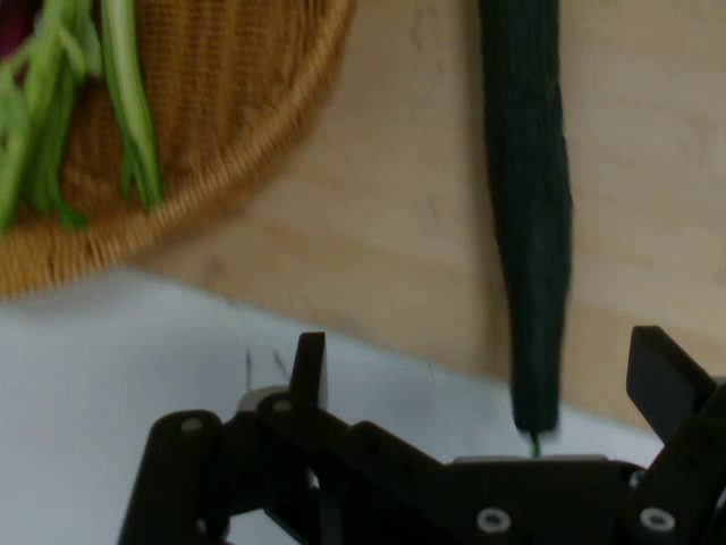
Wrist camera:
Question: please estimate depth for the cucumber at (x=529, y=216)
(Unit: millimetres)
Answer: 292

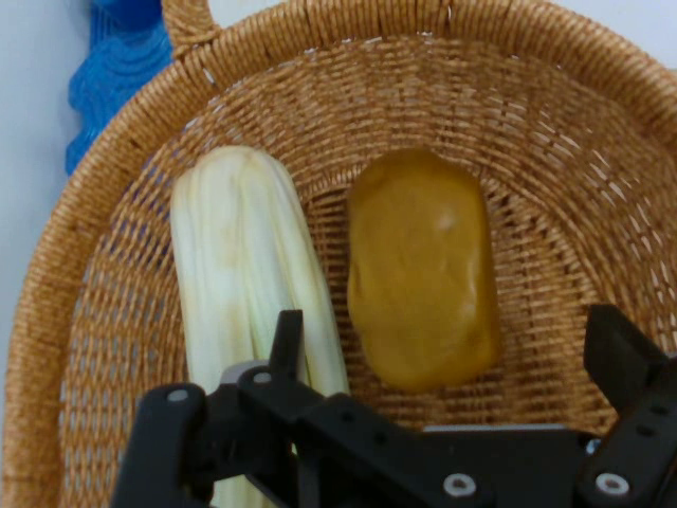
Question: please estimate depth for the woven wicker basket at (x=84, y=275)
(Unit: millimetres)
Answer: 272

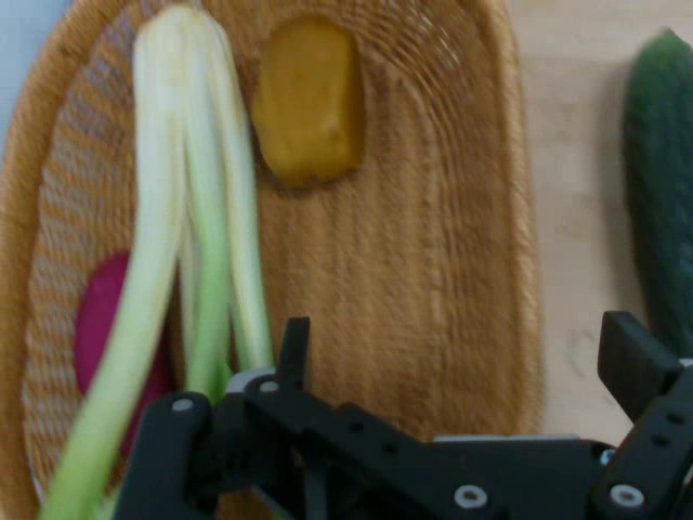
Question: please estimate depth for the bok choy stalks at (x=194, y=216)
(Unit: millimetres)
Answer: 342

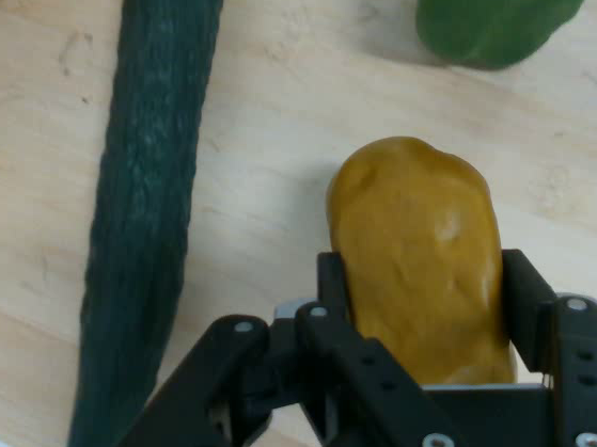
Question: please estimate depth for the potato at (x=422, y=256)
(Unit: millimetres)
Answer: 177

